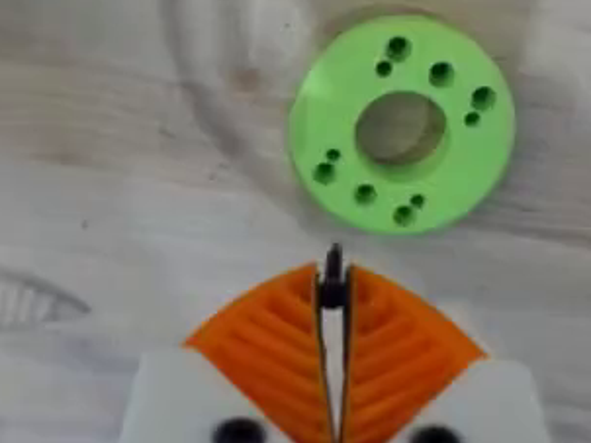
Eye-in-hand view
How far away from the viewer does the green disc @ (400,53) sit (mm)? 276
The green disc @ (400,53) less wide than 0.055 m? nope
